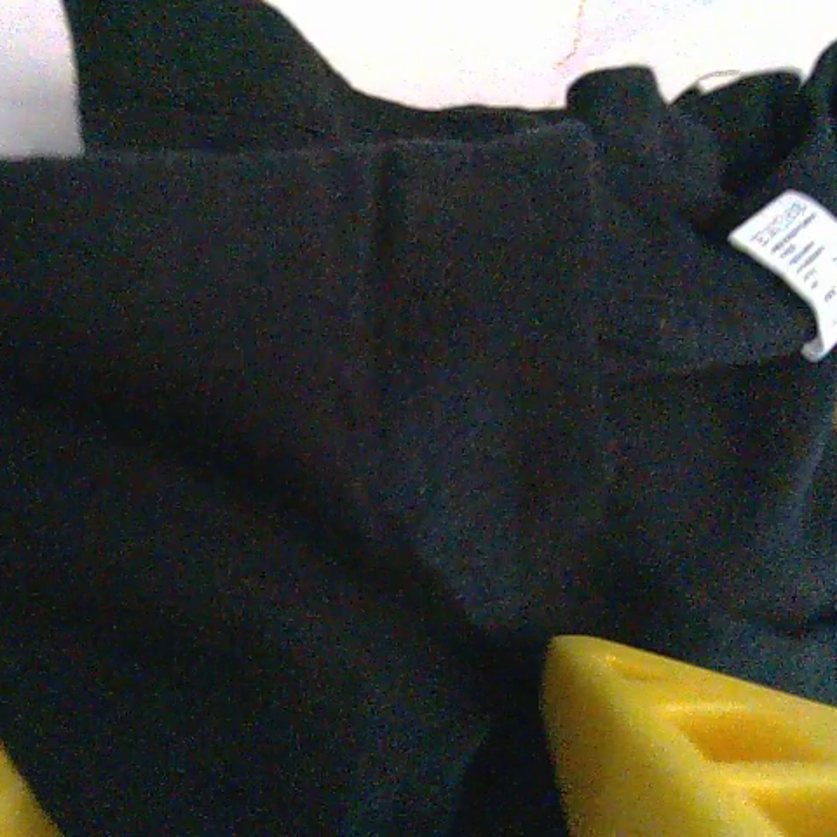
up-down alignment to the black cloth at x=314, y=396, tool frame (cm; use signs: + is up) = 4.3
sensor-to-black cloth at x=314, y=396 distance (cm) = 7.2
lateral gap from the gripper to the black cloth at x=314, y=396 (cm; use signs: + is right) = -0.4
